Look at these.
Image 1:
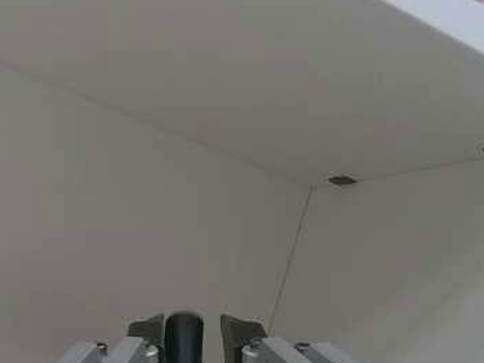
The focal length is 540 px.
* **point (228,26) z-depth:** 23.4 centimeters.
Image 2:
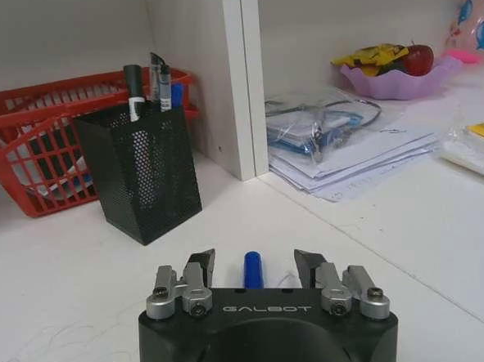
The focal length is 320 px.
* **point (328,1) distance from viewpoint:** 62.7 centimeters.
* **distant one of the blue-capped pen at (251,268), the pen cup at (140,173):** The pen cup.
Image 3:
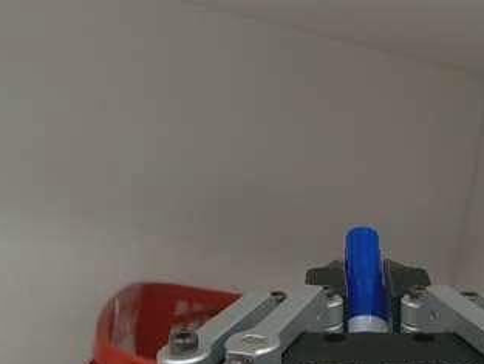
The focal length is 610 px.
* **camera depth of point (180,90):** 46.1 centimeters.
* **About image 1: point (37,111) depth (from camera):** 36.3 centimeters.
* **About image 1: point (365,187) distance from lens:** 37.8 centimeters.
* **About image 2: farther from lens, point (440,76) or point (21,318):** Point (440,76).
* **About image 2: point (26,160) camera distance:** 30.5 centimeters.
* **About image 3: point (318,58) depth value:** 46.6 centimeters.
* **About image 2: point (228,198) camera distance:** 34.4 centimeters.
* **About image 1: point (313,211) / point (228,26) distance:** 22.1 centimeters.
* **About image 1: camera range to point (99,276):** 36.9 centimeters.
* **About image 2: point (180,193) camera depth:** 29.8 centimeters.
